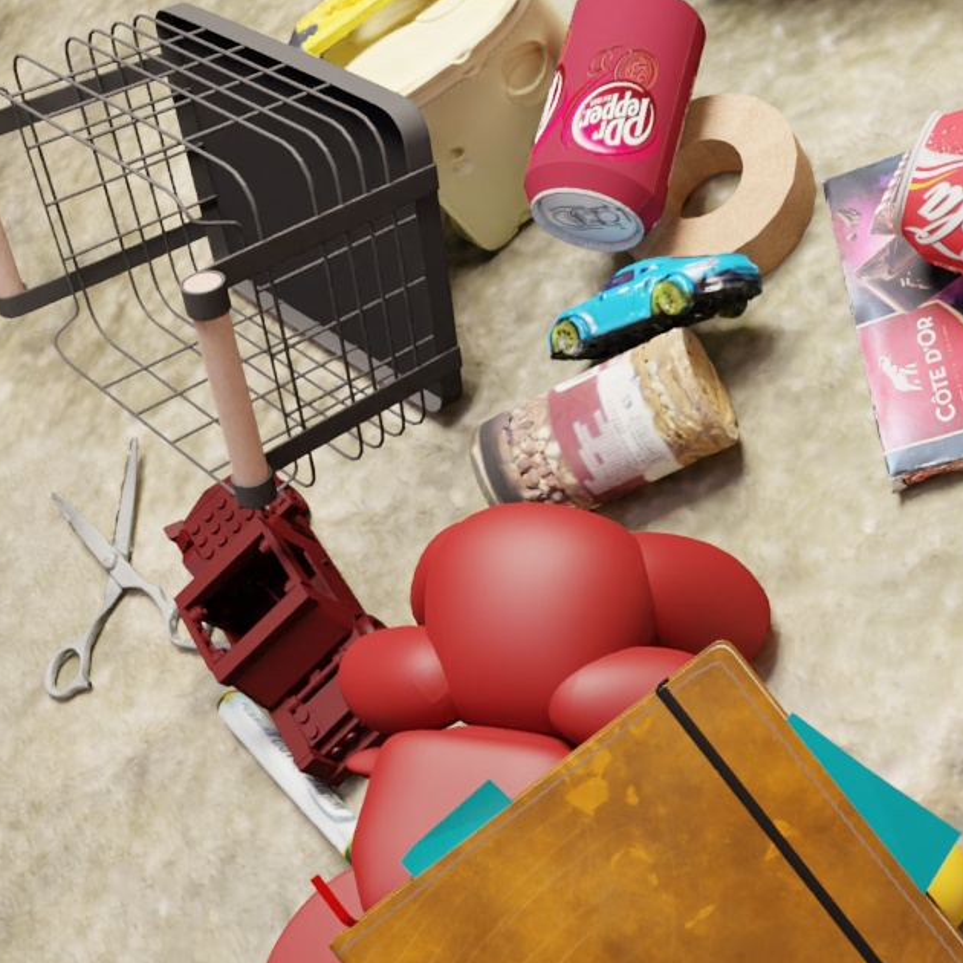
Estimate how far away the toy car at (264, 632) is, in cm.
65.0
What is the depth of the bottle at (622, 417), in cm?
60.9
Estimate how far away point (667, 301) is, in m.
0.603
